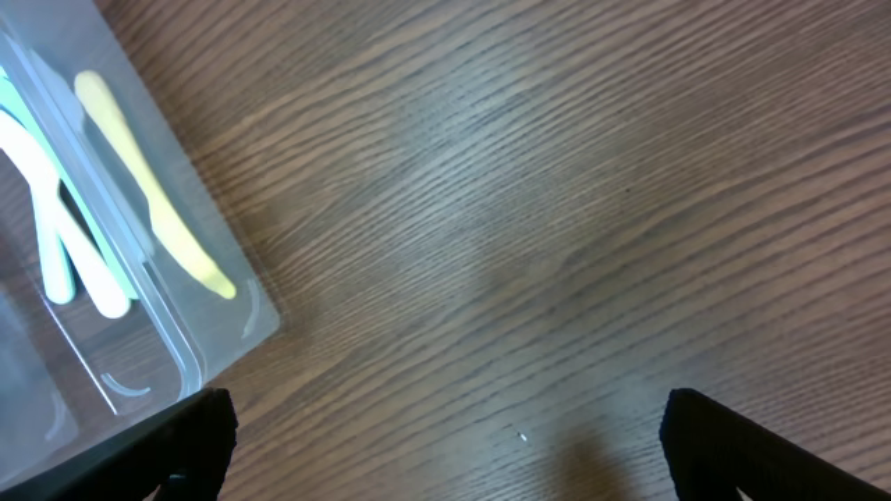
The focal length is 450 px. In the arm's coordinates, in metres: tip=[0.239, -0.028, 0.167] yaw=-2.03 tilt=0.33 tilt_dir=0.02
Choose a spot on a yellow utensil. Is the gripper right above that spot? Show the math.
Yellow utensil: at (171, 231)
Spot straight below the gripper: (489, 267)
Gap right in the image ≈ -0.204 m
Gap up in the image ≈ 0.018 m
Image right, in the arm's axes = (cos(yaw), sin(yaw)) = (cos(-2.03), sin(-2.03)) = (-0.443, -0.896)
Image up, in the arm's axes = (-sin(yaw), cos(yaw)) = (0.896, -0.443)
Move = gap right · image right + gap up · image up = -0.204 · (-0.443, -0.896) + 0.018 · (0.896, -0.443) = (0.106, 0.175) m
New position = tip + move = (0.239, -0.028) + (0.106, 0.175) = (0.345, 0.147) m
Distance to move = √(0.106² + 0.175²) = 0.205 m
Lined up (within 0.02 m)? 0.205 ≥ 0.02, so no
